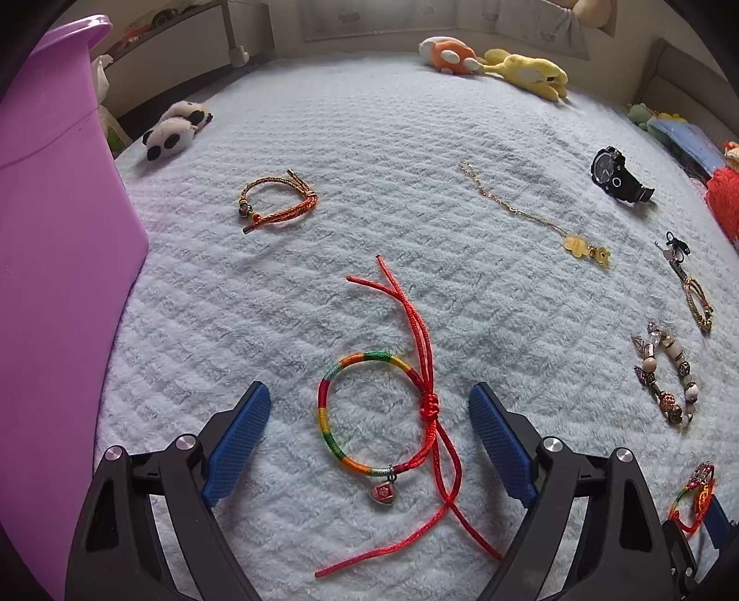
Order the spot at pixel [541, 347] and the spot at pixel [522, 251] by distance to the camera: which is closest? the spot at pixel [541, 347]
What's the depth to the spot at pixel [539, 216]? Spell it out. seven inches
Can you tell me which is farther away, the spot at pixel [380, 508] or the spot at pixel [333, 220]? the spot at pixel [333, 220]
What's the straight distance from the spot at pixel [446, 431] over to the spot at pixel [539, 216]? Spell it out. six inches
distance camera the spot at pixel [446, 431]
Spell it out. four inches
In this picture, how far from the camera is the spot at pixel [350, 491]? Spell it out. four inches
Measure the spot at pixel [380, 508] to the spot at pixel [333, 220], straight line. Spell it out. six inches
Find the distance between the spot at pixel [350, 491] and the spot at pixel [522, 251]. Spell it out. six inches
